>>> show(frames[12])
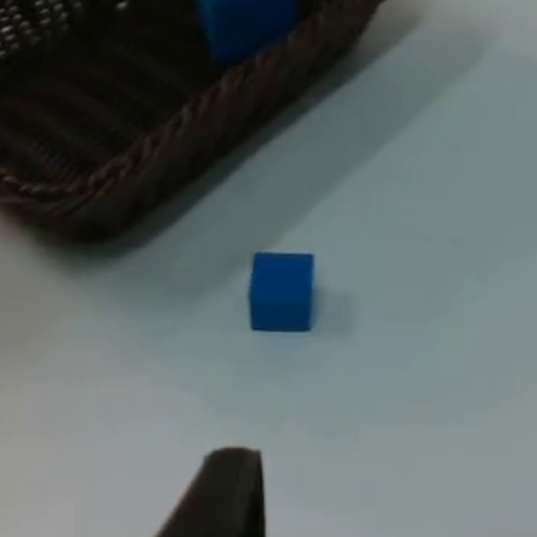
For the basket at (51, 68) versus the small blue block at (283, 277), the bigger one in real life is the basket.
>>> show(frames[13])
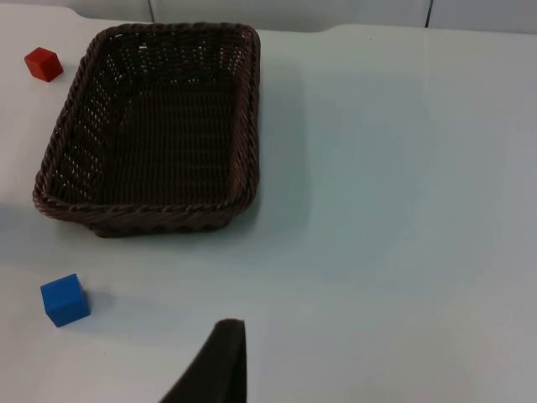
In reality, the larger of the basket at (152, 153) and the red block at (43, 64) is the basket.
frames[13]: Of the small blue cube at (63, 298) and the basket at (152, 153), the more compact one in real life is the small blue cube.
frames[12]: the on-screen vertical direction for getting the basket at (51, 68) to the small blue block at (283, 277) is down
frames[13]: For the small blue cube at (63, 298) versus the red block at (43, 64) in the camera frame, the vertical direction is down.
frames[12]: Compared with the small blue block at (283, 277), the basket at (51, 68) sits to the left in the photo.
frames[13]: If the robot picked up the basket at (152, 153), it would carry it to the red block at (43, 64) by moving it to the left in the frame.
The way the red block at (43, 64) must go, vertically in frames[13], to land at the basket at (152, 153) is down.
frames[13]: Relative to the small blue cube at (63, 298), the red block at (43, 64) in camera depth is farther.
